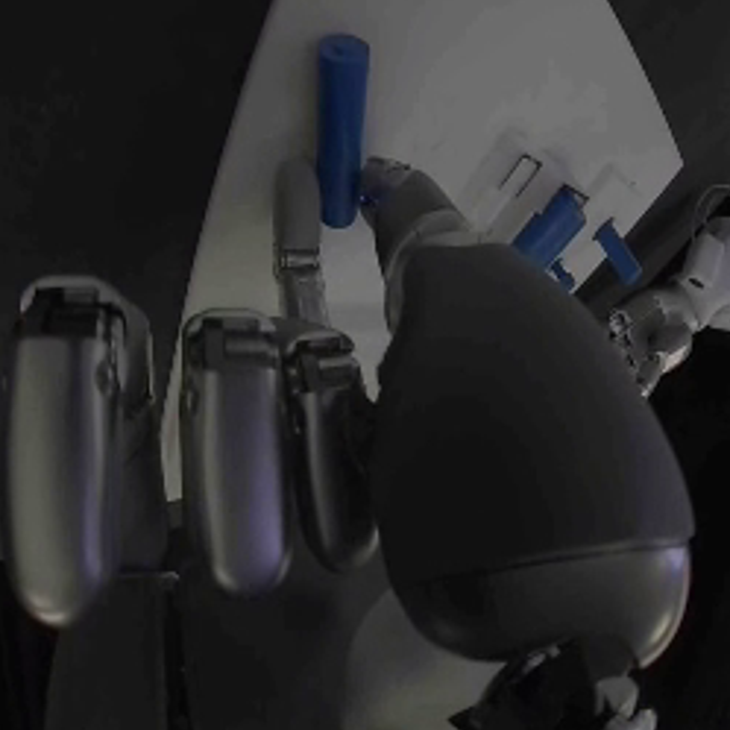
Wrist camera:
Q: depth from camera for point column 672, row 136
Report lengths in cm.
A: 23.4 centimeters
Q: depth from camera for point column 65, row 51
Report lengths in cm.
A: 6.7 centimeters
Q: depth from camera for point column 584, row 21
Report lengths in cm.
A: 12.0 centimeters
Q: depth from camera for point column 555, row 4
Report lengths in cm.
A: 11.0 centimeters
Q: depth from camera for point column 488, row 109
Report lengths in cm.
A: 13.8 centimeters
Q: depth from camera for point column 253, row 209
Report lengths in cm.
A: 12.9 centimeters
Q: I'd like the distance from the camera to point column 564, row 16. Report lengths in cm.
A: 11.5 centimeters
